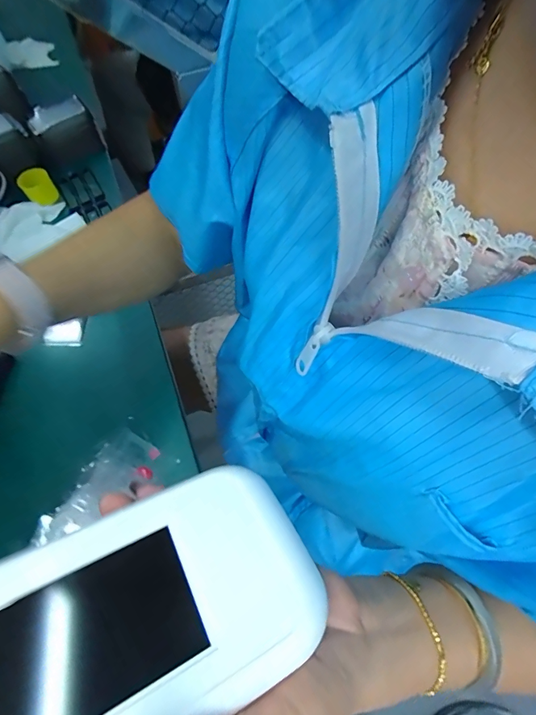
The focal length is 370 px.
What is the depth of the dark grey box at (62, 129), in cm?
54.5
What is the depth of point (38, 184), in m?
0.501
